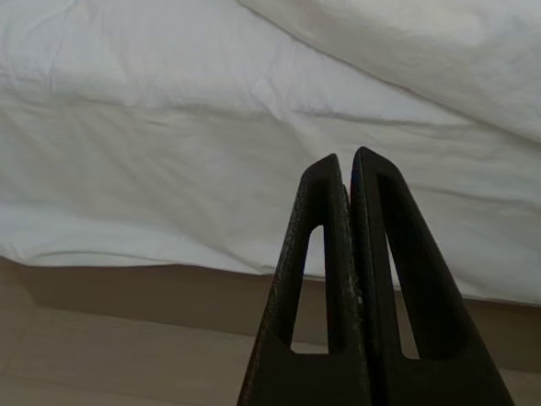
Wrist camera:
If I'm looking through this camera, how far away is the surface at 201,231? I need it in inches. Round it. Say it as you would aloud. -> twenty-seven inches
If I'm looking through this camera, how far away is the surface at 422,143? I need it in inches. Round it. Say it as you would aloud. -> twenty-two inches
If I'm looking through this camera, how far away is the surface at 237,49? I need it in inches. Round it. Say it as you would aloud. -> twenty-three inches
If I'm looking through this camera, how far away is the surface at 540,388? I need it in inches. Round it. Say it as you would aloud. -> thirty-five inches
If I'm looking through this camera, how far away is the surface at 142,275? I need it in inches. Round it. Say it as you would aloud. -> thirty-nine inches
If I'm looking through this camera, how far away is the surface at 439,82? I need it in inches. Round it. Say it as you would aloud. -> twenty inches
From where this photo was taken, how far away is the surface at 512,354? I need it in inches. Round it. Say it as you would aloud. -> thirty-five inches
